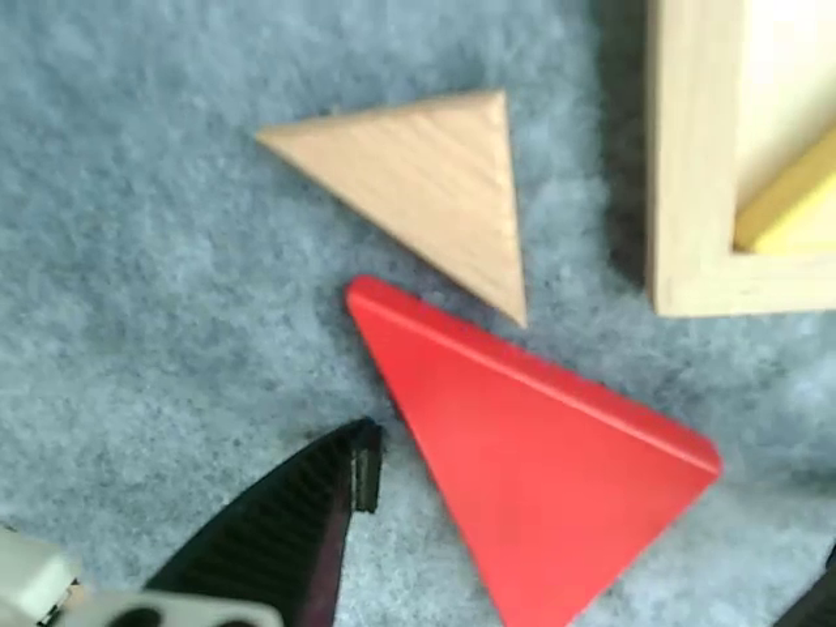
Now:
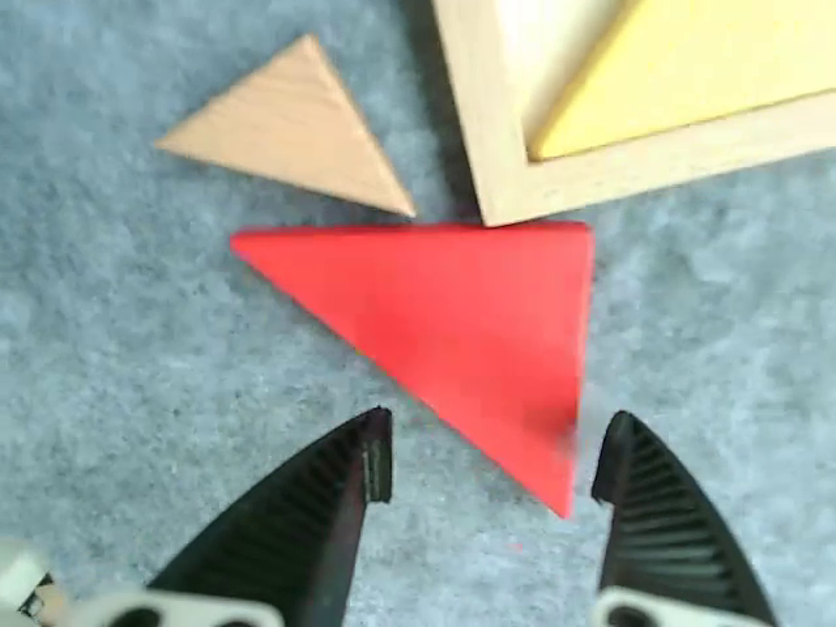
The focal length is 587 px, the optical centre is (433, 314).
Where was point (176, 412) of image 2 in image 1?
[237, 442]
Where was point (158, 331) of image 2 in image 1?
[229, 358]
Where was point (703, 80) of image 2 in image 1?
out of view
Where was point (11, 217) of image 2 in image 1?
[76, 210]
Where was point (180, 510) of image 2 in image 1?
hidden
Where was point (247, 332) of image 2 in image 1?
[329, 375]
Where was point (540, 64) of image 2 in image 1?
[773, 122]
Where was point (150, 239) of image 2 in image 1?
[235, 259]
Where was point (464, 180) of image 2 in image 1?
[629, 246]
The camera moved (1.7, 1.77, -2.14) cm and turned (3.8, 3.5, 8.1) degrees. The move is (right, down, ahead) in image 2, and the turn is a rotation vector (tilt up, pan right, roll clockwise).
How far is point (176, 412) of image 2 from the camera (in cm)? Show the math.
Match in image 1: (237, 442)
Lens distortion: small
With the camera's turn undone = (237, 442) rotated by (-3.8, -3.5, -8.1) degrees = (216, 517)
Disparity in y = 517 − 412 = 105 px
Pixels from centre = 517 − 314 = 203 px
Depth = (focal length × move down − pixels from centre × move ahead) ÷ disparity = (587 × 1.77 − 203 × (-2.14)) ÷ 105 = (1038.99 − (-434.42)) ÷ 105 = 1473.41 ÷ 105 = 14.0 cm
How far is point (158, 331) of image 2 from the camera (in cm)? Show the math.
Match in image 1: (229, 358)
Lens distortion: small
With the camera's turn undone = (229, 358) rotated by (-3.8, -3.5, -8.1) degrees = (197, 431)
Disparity in y = 431 − 331 = 100 px
Pixels from centre = 431 − 314 = 117 px
Depth = (focal length × move down − pixels from centre × move ahead) ÷ disparity = (587 × 1.77 − 117 × (-2.14)) ÷ 100 = (1038.99 − (-250.38)) ÷ 100 = 1289.37 ÷ 100 = 12.9 cm
